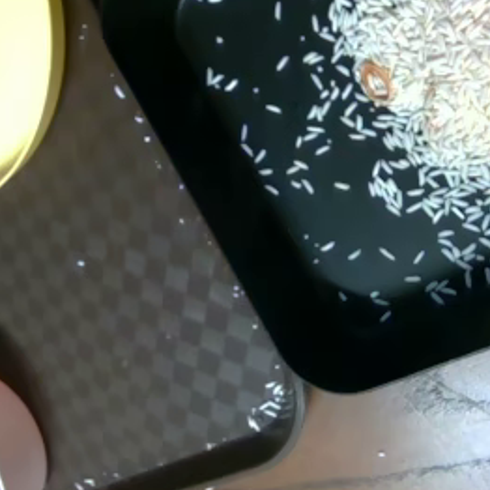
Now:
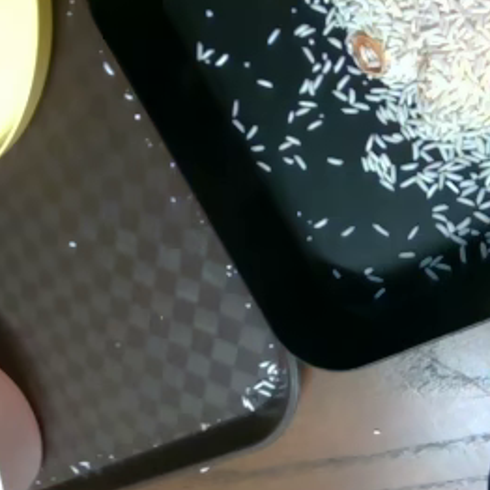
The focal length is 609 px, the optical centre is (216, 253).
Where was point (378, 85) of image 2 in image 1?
[385, 112]
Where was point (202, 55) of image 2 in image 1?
[212, 80]
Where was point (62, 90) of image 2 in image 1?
[73, 112]
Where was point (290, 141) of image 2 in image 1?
[298, 165]
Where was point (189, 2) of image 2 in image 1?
[200, 29]
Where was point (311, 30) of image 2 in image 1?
[319, 58]
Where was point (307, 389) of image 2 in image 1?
[313, 411]
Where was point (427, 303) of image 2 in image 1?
[432, 327]
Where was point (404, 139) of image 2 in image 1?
[411, 165]
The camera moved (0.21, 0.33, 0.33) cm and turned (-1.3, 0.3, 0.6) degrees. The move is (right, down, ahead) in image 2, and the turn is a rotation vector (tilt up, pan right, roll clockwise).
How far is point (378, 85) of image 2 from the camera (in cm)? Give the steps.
Same point in image 1: (385, 112)
Lens distortion: small
Without the rotation = (385, 112) rotated by (1.3, -0.3, -0.6) degrees = (381, 96)
Parallax in y = 96 − 85 = 11 px
Pixels from centre = 96 − 253 = -157 px
Depth = (focal length × move down − pixels from centre × move ahead) / parallax = (609 × 0.33 − (-157) × 0.33) / 11 = (200.97 − (-51.81)) / 11 = 252.78 / 11 = 23.0 cm
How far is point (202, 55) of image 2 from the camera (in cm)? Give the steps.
Same point in image 1: (212, 80)
Lens distortion: small
Without the rotation = (212, 80) rotated by (1.3, -0.3, -0.6) degrees = (207, 65)
Parallax in y = 65 − 55 = 10 px
Pixels from centre = 65 − 253 = -188 px
Depth = (focal length × move down − pixels from centre × move ahead) / parallax = (609 × 0.33 − (-188) × 0.33) / 10 = (200.97 − (-62.04)) / 10 = 263.01 / 10 = 26.3 cm
